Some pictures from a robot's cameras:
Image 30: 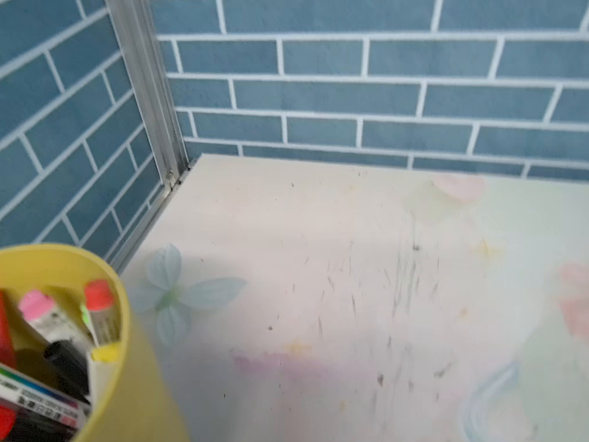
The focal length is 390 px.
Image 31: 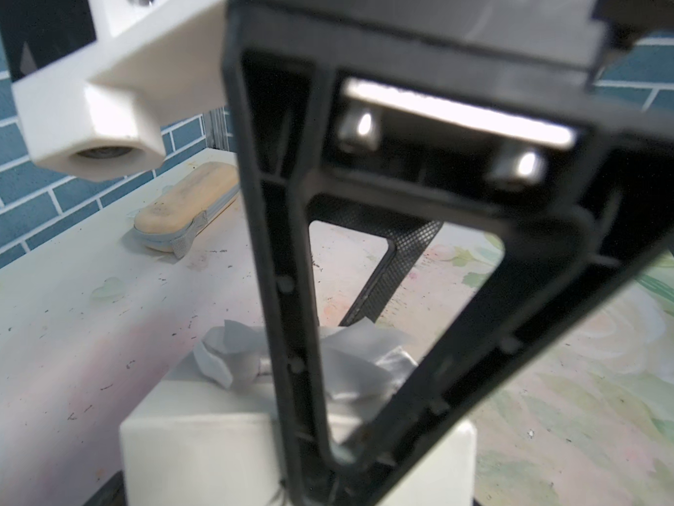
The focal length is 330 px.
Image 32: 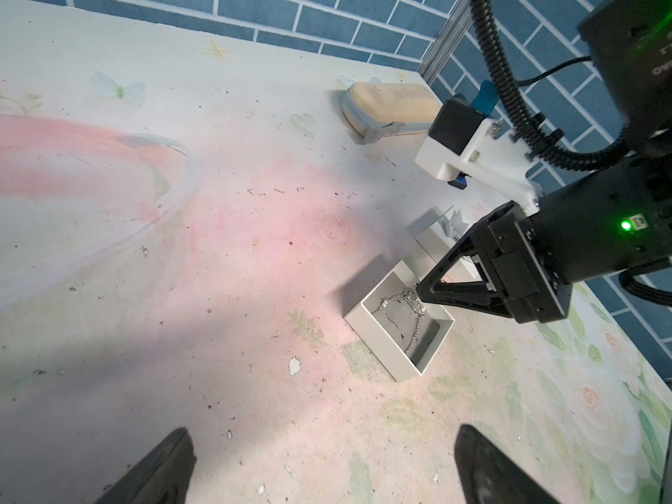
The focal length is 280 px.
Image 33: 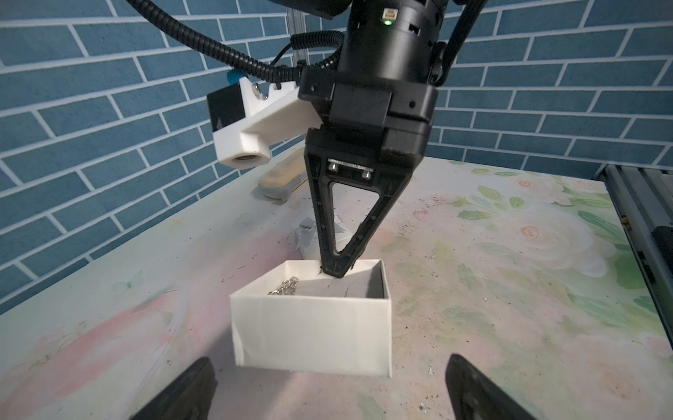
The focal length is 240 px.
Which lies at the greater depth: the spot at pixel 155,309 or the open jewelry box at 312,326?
The spot at pixel 155,309

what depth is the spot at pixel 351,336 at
0.090 meters

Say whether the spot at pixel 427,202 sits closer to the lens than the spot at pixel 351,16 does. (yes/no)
No

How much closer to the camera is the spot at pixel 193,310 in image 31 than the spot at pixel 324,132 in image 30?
0.153 meters

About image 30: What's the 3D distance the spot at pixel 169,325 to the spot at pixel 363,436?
0.169 meters

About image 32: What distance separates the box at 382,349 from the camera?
0.233 meters

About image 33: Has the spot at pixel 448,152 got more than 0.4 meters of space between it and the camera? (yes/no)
Yes

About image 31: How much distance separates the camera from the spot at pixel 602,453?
0.255 meters

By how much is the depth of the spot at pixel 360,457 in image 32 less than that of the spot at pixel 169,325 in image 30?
0.122 meters

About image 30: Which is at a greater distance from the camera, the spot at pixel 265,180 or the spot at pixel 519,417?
The spot at pixel 265,180

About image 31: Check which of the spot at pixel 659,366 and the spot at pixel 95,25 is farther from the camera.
The spot at pixel 659,366

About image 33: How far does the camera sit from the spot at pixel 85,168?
0.386 meters

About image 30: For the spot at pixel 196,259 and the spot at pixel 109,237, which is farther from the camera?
The spot at pixel 109,237

